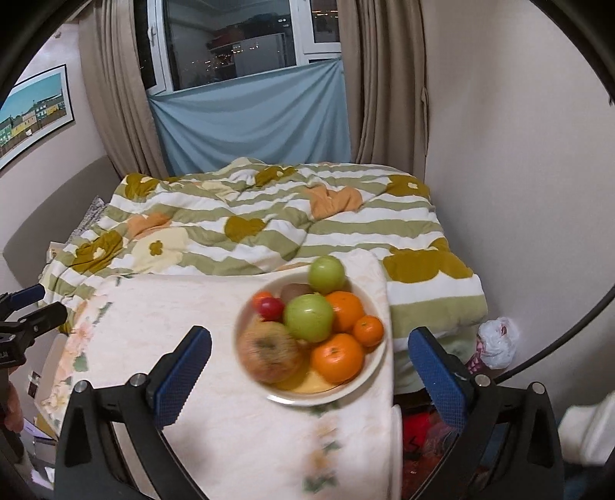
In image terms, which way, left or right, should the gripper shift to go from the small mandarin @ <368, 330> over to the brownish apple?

left

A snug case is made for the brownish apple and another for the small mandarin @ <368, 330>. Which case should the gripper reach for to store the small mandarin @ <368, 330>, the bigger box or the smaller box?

the smaller box

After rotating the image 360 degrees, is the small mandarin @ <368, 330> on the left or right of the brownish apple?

right

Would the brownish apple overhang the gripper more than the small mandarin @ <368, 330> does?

yes

